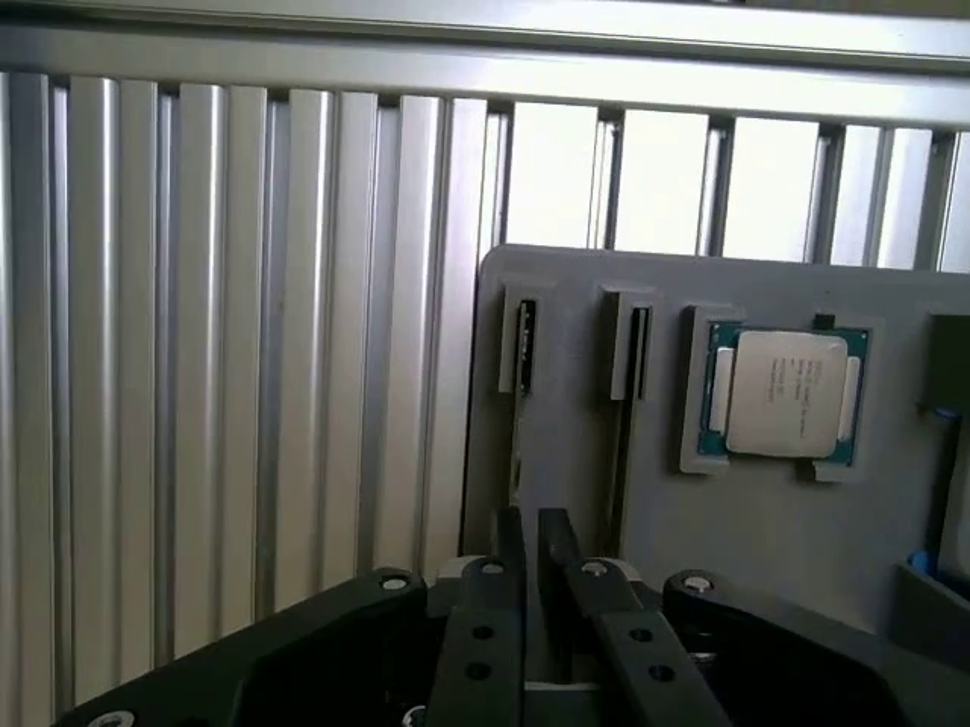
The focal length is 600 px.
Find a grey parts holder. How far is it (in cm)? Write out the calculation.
Position in the image: (594, 439)
Edge pixels: (470, 421), (943, 454)
Size in pixels = √((943 − 470)² + (454 − 421)²) = 474 px
Real size ≈ 17.3 cm
Distance from the camera = focal length × real size / size in pixels = 600 × 17.3 / 474 = 21.9 cm
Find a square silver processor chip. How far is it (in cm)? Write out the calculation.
Position in the image: (790, 371)
Edge pixels: (779, 457), (794, 332)
Size in pixels = √((794 − 779)² + (457 − 332)²) = 126 px
Real size ≈ 4.3 cm
Distance from the camera = focal length × real size / size in pixels = 600 × 4.3 / 126 = 20.5 cm
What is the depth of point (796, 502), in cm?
21.7
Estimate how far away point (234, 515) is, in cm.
23.0
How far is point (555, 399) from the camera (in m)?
0.217
